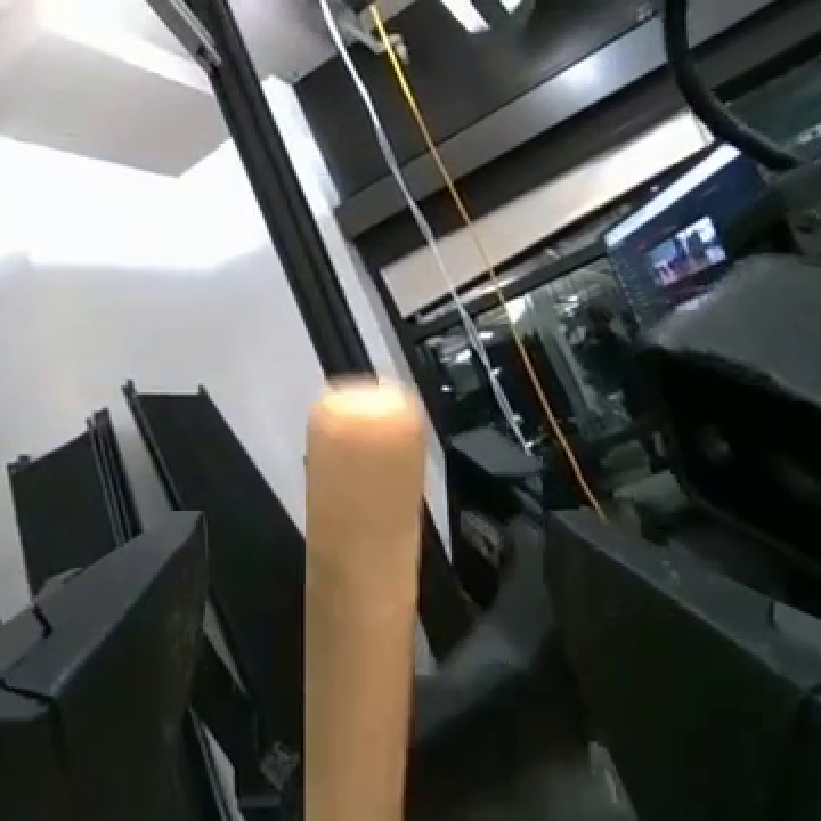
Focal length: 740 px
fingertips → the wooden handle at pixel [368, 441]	0.7 in
